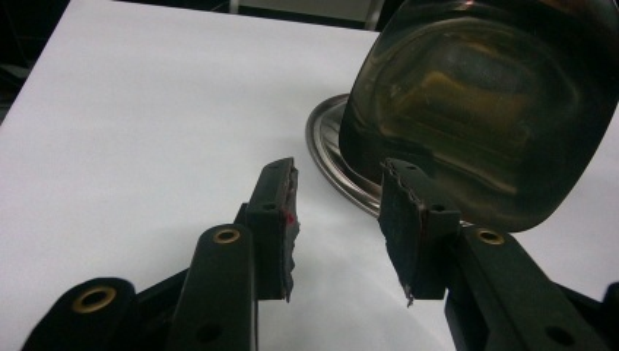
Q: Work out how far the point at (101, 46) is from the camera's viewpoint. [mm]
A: 238
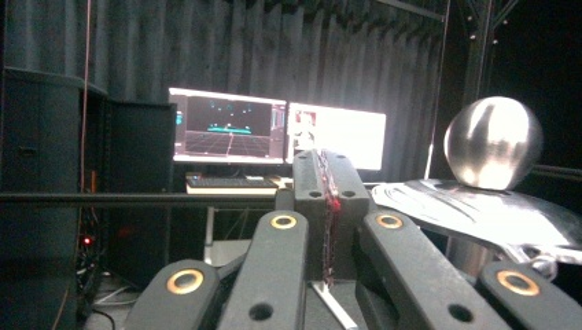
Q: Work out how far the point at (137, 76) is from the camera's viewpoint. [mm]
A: 1745
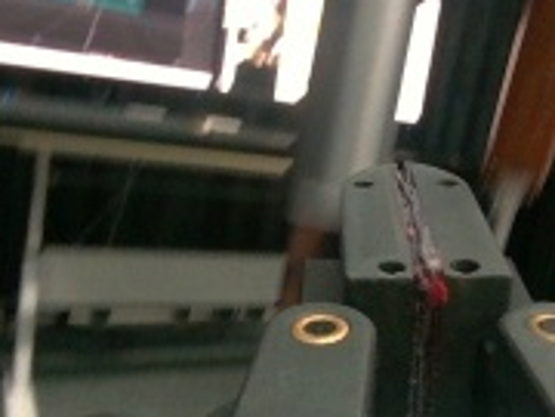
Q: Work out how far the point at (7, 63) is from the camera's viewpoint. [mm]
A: 1532
